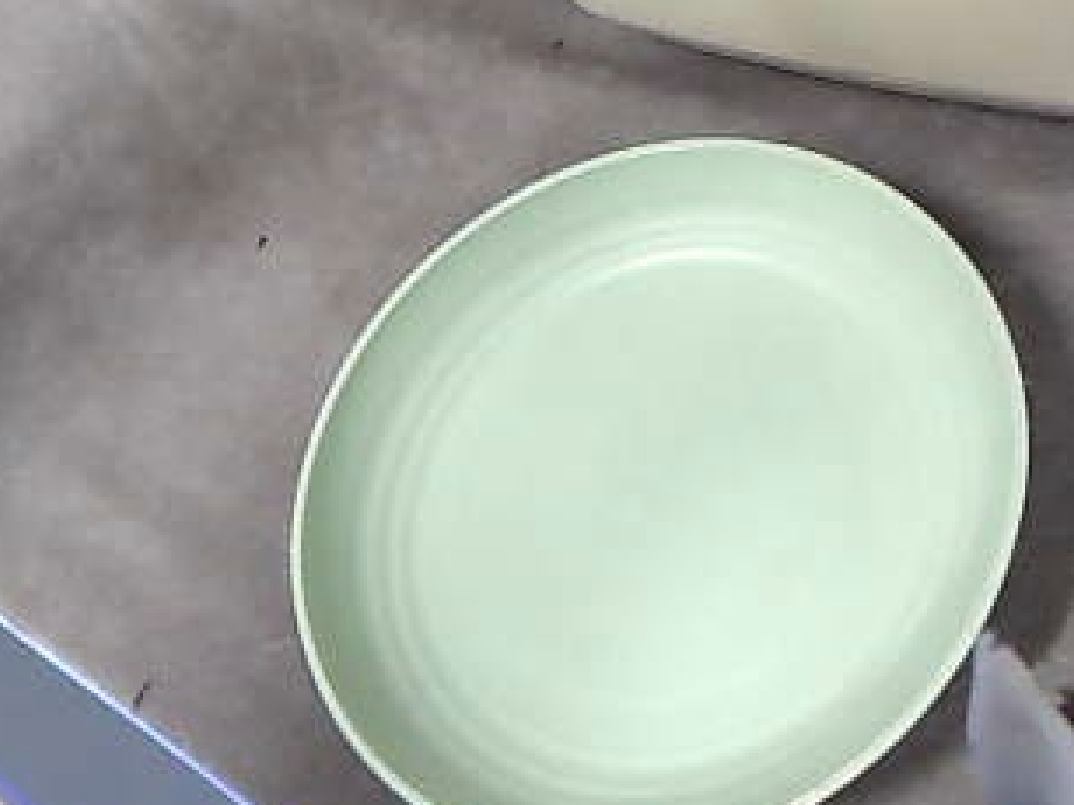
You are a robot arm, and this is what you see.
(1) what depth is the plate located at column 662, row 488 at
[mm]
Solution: Approx. 416 mm
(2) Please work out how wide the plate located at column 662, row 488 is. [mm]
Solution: Approx. 196 mm
